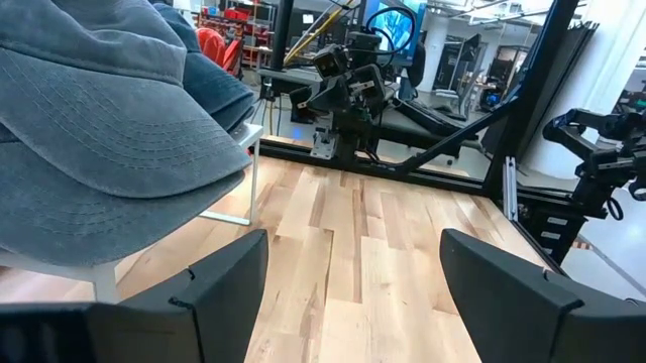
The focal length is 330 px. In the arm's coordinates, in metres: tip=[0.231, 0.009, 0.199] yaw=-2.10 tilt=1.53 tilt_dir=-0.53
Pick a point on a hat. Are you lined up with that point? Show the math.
Hat: at (220, 94)
Going straight down, the gripper lands: below the image
Error right in the image ≈ -0.117 m
Error up in the image ≈ 0.235 m
Image right, in the arm's axes = (cos(yaw), sin(yaw)) = (cos(-2.10), sin(-2.10)) = (-0.505, -0.863)
Image up, in the arm's axes = (-sin(yaw), cos(yaw)) = (0.863, -0.505)
Move = error right * image right + error up * image up = -0.117 * (-0.505, -0.863) + 0.235 * (0.863, -0.505) = (0.262, -0.018) m
Target = tip + move = (0.231, 0.009) + (0.262, -0.018) = (0.493, -0.009) m
Length of the move = sqrt(0.262^2 + (-0.018)^2) = 0.263 m
Lined up (within 0.02 m)? 0.263 >= 0.02, so no
